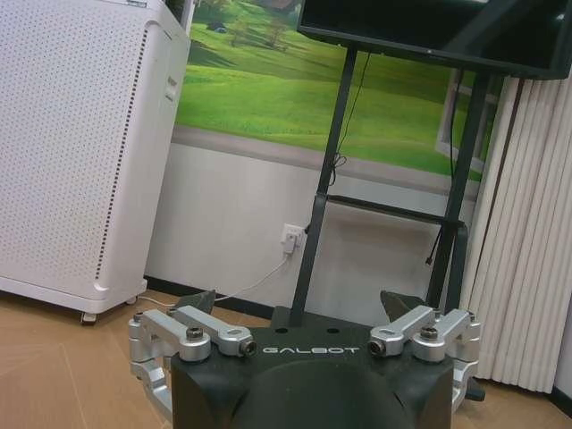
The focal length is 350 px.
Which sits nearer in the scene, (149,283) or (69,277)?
(69,277)

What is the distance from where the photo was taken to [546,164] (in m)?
1.30

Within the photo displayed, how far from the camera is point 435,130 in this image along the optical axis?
147.7 cm

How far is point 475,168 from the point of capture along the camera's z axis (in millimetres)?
1457

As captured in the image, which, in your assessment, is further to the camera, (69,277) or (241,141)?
(241,141)

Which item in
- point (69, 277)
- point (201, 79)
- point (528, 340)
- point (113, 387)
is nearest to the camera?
point (113, 387)

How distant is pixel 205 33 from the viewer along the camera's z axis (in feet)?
5.19

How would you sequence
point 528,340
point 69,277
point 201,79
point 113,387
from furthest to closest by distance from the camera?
point 201,79
point 528,340
point 69,277
point 113,387

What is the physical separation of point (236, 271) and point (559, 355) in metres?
1.31

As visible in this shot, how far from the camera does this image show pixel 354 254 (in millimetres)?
1528

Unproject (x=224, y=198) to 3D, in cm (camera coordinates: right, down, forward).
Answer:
(-25.7, -8.4, 158.8)

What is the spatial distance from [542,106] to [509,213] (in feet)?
1.35

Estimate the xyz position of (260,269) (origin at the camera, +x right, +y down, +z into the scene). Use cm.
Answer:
(-9.5, 23.3, 157.6)

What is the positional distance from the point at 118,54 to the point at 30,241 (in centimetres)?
65.4

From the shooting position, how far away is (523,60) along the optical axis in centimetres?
121.2

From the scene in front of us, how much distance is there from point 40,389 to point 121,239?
1.574 ft

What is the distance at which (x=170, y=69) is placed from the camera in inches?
48.20

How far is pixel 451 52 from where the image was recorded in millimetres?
1229

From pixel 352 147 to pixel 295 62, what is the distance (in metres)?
0.46

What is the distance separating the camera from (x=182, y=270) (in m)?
1.62

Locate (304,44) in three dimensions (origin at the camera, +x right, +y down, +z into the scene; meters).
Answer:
(0.099, -0.761, 1.532)

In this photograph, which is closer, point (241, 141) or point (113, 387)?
point (113, 387)

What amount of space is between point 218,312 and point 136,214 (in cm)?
55.2
